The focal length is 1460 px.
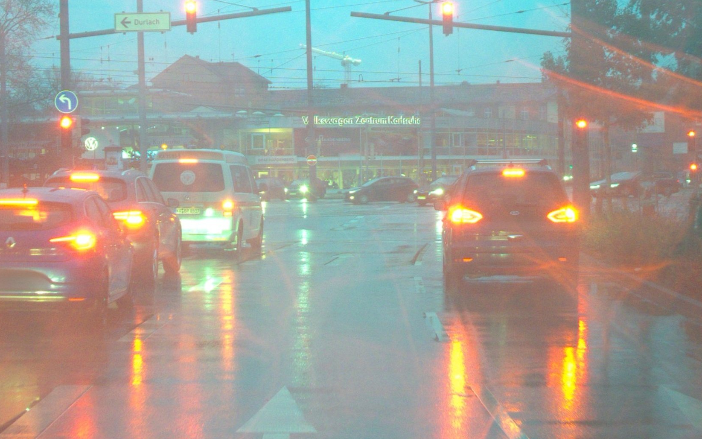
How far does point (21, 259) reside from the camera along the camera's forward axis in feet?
46.7

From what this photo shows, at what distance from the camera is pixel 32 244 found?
1419cm

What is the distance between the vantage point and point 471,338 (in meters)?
19.5

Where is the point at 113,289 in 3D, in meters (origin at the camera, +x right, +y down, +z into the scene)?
(-2.34, 0.69, 14.43)

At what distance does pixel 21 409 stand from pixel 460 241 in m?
7.24

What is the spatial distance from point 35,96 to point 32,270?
2540 centimetres

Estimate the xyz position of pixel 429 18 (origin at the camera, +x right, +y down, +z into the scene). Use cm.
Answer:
(210, -536, 3926)

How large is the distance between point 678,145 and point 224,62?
25.7 metres

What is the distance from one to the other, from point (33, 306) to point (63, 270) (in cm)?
46

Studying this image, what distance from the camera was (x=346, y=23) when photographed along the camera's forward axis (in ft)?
129

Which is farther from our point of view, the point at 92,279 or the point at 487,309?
the point at 487,309

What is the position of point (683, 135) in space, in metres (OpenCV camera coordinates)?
(3.35, -0.84, 14.79)

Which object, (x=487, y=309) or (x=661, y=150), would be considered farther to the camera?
(x=487, y=309)

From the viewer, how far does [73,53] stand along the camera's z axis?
38.9 metres

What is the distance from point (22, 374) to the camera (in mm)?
14189

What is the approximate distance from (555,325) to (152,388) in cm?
2185

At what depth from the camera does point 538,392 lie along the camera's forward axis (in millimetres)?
19266

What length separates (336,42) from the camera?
39.4m

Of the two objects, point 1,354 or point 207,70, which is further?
point 207,70

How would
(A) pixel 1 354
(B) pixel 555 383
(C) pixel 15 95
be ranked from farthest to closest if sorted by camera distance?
(C) pixel 15 95
(B) pixel 555 383
(A) pixel 1 354

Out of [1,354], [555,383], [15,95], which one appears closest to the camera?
[1,354]

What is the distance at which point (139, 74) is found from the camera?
39145mm

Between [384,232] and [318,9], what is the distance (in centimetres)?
2066
